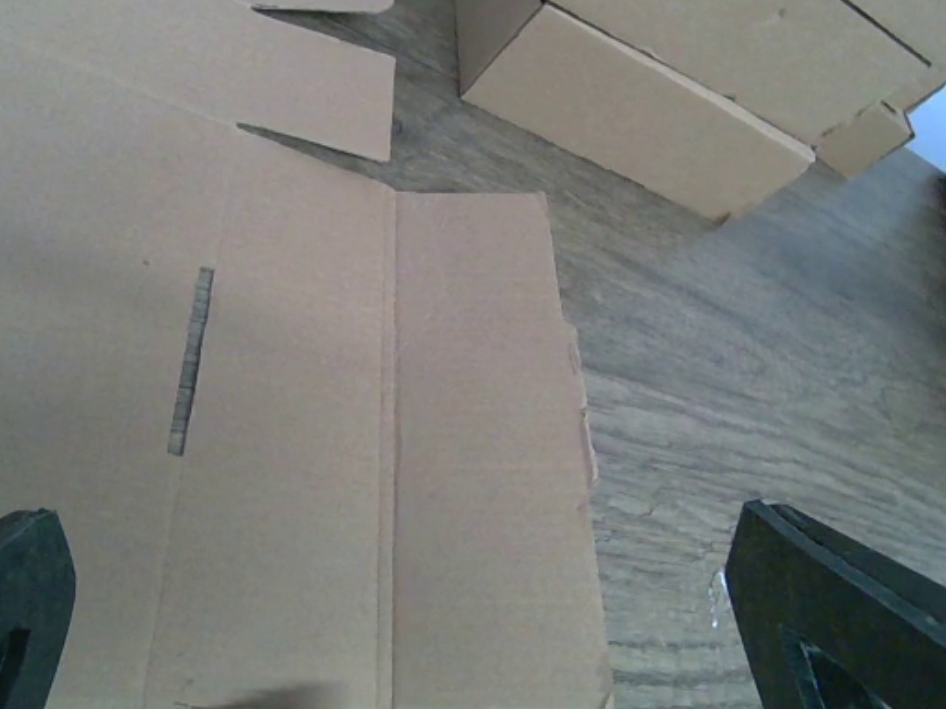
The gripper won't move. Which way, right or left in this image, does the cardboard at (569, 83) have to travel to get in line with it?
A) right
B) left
B
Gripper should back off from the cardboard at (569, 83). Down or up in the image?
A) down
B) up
A
